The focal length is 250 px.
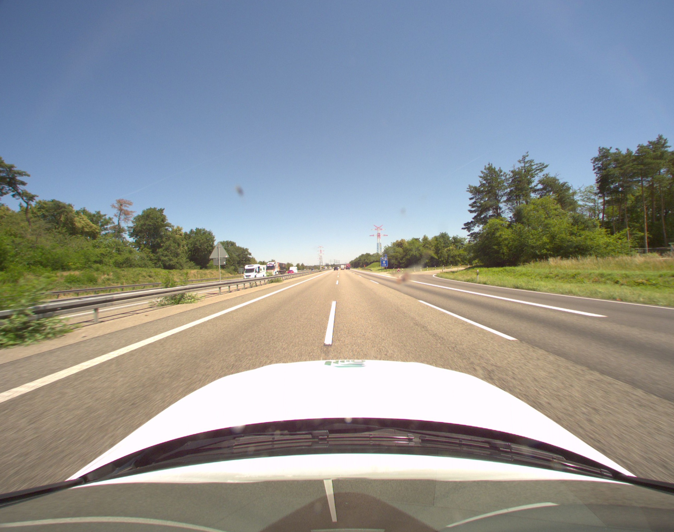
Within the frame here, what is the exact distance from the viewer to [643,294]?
1045 cm

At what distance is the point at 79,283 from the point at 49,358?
36082 millimetres

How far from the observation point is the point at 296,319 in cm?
737

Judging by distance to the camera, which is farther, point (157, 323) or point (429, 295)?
point (429, 295)

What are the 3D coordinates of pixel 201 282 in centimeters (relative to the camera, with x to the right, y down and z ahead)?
(-804, 100, 1448)

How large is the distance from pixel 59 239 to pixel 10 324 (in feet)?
197

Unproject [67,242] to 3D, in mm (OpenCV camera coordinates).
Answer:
(-50642, -4015, 46549)

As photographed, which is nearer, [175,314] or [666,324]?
[666,324]

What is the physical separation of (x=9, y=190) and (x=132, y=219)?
97.5 feet

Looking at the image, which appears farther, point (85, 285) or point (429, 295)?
point (85, 285)

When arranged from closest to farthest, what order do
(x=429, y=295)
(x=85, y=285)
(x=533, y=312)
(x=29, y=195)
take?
(x=533, y=312), (x=429, y=295), (x=85, y=285), (x=29, y=195)

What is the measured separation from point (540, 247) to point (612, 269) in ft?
57.4

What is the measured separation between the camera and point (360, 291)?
1571cm

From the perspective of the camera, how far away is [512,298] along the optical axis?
36.2 ft

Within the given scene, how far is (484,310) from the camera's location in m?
8.49

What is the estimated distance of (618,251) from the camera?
30271mm

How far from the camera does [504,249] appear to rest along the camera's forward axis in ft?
125

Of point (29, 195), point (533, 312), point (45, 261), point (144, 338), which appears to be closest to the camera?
point (144, 338)

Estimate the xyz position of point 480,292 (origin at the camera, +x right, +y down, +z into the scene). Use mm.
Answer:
(7622, 1514, 13833)

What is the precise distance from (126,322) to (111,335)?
1731 millimetres

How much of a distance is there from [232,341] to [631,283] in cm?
2173

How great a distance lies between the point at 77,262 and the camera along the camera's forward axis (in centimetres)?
3447

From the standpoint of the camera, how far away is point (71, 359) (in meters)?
4.30
